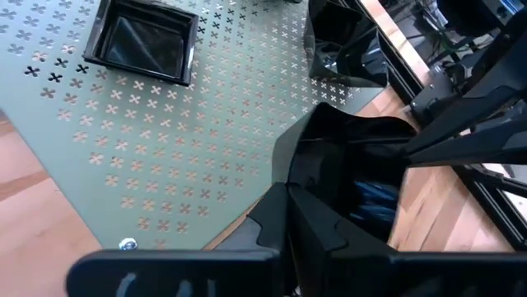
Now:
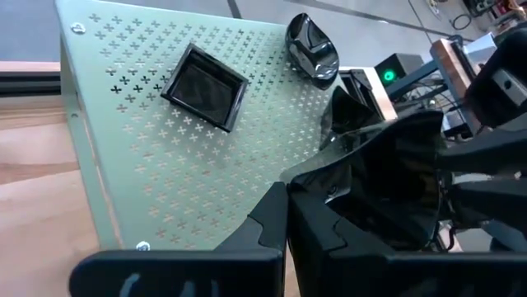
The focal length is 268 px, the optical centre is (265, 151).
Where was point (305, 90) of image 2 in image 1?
[275, 11]
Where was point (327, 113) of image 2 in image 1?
[307, 31]
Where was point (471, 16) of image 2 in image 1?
out of view
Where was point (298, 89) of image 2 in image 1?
[267, 12]
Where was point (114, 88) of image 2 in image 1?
[28, 70]
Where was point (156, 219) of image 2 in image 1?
[134, 209]
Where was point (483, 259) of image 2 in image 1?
on the gripper
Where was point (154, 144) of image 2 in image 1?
[104, 125]
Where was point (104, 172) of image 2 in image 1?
[51, 175]
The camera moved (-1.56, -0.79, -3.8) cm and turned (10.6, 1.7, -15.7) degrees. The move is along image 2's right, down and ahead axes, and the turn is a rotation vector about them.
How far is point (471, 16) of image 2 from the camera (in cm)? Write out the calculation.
Match in image 1: out of view, so can't triangulate
Depth ≈ 417.0 cm
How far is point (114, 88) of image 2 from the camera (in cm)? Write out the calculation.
Match in image 1: (28, 70)
Lens distortion: small
Corrected for the turn = (28, 70) rotated by (-10.6, -1.7, 15.7) degrees = (51, 61)
Disparity in x = 51 - 114 = -63 px
Pixels from centre = 51 - 265 = -214 px
Depth = (focal length * move right - pixels from centre * move ahead) / disparity = (268 * (-1.56) - (-214) * (-3.8)) / (-63) = (-418.08 - 813.2) / (-63) = -1231.28 / (-63) = 19.5 cm
